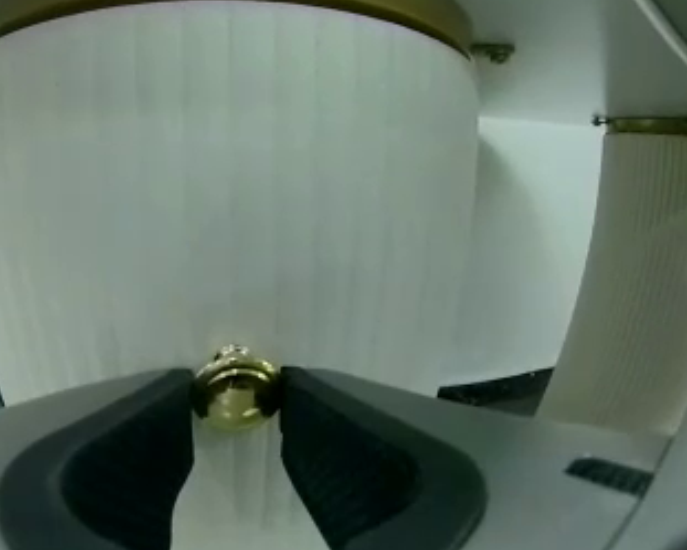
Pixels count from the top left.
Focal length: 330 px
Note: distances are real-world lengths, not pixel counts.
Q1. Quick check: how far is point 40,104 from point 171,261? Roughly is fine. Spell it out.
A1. seven centimetres

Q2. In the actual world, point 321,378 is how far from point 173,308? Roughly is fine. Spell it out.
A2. five centimetres

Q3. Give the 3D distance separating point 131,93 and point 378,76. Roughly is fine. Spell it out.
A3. eight centimetres

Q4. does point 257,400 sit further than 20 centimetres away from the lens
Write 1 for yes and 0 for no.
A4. 0

